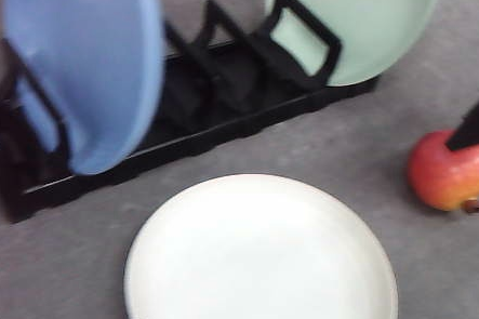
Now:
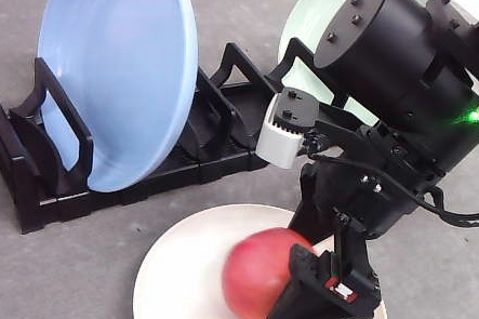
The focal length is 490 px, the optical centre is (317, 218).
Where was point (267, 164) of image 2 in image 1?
[262, 129]
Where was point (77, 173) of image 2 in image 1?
[61, 157]
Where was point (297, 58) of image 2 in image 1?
[285, 9]
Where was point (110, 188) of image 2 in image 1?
[94, 171]
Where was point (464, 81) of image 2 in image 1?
moved
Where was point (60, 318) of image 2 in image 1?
[55, 308]
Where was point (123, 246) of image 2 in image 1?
[116, 228]
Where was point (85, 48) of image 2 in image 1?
[57, 20]
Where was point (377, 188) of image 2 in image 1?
moved
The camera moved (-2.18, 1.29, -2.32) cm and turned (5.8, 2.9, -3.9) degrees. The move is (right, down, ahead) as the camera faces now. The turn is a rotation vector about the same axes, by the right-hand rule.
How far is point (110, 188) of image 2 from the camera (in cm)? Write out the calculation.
Same point in image 1: (94, 171)
Lens distortion: small
Corrected for the turn = (94, 171) rotated by (-5.8, -2.9, 3.9) degrees = (67, 204)
Disparity in x = 67 - 110 = -43 px
Pixels from centre = 67 - 317 = -250 px
Depth = (focal length * move right - pixels from centre * move ahead) / disparity = (490 * (-2.18) - (-250) * (-2.32)) / (-43) = (-1068.2 - 580) / (-43) = -1648.2 / (-43) = 38.3 cm
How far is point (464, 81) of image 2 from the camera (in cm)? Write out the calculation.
Same point in image 1: it moved, so can't triangulate
Depth by eye ~ 28.4 cm
